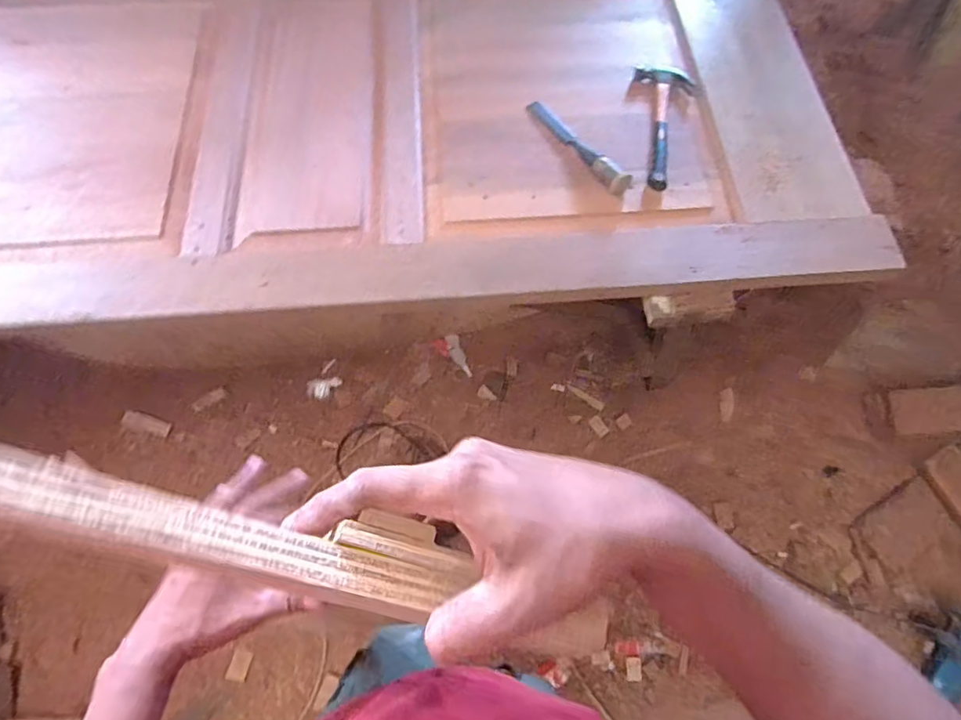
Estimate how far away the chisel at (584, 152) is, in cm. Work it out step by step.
Opposite edges: (525, 107), (627, 190)
True size parallel to the image plane ≈ 22.1 cm
Apparent size = √((627 - 525)² + (190 - 107)²) = 132 px
Focal length ≈ 560 px
Distance = focal length · true size / apparent size = 560 · 22.1 / 132 = 93.8 cm
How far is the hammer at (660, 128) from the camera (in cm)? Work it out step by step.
Opposite edges: (647, 65), (665, 190)
True size parallel to the image plane ≈ 21.7 cm
Apparent size = √((665 - 647)² + (190 - 65)²) = 126 px
Distance = focal length · true size / apparent size = 560 · 21.7 / 126 = 96.4 cm
